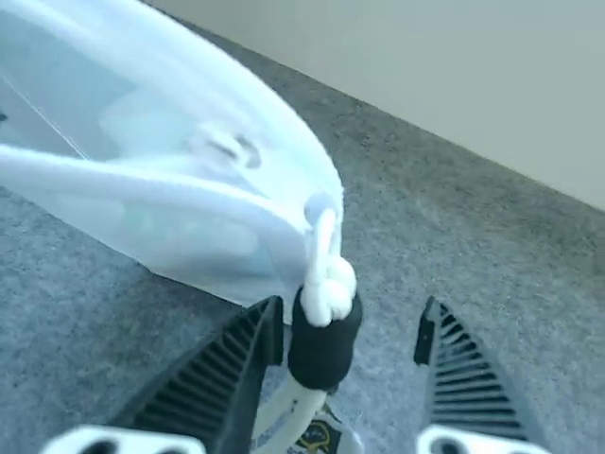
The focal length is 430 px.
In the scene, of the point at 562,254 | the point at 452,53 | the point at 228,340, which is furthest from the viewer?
the point at 452,53

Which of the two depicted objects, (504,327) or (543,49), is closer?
(504,327)

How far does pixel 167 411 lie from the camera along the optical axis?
0.08m

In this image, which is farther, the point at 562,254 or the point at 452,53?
the point at 452,53

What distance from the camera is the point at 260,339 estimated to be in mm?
110

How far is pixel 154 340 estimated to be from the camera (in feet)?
0.81

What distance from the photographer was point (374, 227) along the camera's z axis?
334 mm

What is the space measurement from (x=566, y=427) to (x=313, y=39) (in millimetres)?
415

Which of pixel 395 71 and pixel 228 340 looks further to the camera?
pixel 395 71

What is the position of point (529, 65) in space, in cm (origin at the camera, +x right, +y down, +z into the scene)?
(18.3, -13.7, 36.2)

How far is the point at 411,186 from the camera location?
1.230ft

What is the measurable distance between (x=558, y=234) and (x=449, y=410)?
1.077 feet

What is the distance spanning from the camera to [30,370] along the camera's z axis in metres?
0.22

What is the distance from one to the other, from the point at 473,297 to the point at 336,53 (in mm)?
297

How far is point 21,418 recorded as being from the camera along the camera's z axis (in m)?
0.21

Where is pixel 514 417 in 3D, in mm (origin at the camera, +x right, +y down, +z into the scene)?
(38, 36, 80)

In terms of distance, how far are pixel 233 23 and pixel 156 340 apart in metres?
0.41

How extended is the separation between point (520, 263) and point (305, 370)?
0.836 feet

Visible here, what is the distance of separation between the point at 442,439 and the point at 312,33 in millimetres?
460

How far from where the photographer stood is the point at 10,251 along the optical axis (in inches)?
10.73

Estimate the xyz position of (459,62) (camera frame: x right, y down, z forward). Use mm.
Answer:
(134, -151, 392)

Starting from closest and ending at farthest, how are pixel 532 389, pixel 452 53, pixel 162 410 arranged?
pixel 162 410, pixel 532 389, pixel 452 53

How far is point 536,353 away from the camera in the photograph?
27.4cm
